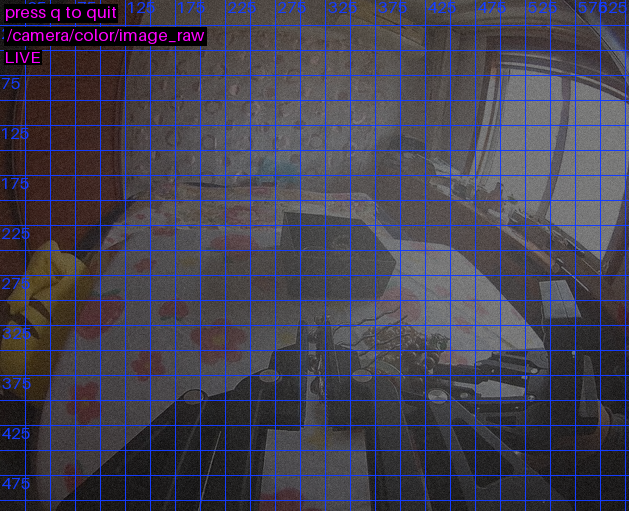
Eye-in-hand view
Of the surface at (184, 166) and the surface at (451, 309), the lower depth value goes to the surface at (451, 309).
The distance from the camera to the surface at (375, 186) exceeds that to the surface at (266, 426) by 2.318 m.
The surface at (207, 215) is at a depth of 1.074 m.
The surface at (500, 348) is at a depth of 0.257 m.
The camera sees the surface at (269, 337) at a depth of 0.230 m.
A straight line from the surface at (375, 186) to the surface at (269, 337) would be 2.389 m long.
